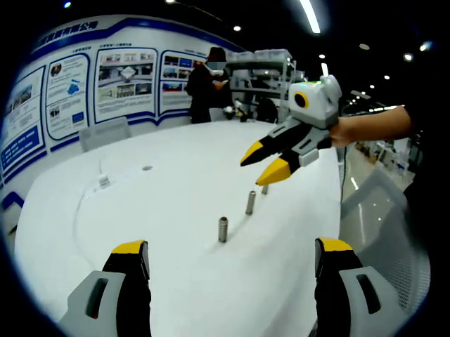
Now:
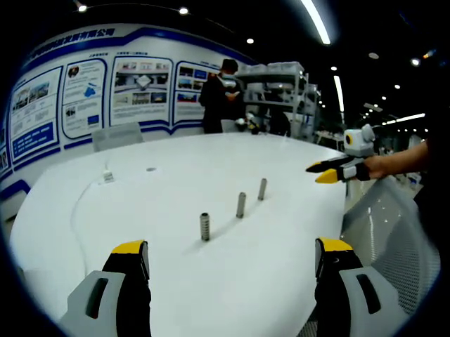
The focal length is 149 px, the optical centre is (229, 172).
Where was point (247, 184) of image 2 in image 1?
[246, 177]
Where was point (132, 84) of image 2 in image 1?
[116, 77]
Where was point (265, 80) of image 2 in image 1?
[251, 67]
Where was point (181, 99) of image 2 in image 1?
[167, 89]
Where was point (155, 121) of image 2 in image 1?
[141, 112]
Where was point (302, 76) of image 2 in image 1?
[290, 63]
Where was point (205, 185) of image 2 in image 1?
[208, 182]
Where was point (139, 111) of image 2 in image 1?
[124, 104]
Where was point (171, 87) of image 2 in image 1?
[156, 77]
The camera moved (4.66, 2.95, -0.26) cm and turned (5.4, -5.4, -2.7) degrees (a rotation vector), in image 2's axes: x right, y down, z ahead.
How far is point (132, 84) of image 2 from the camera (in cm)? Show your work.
Match in image 1: (116, 77)
Lens distortion: too large to triangulate
Depth ~ 146.3 cm
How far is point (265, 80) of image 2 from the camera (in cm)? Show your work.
Match in image 1: (251, 67)
Lens distortion: too large to triangulate
Depth ~ 255.1 cm
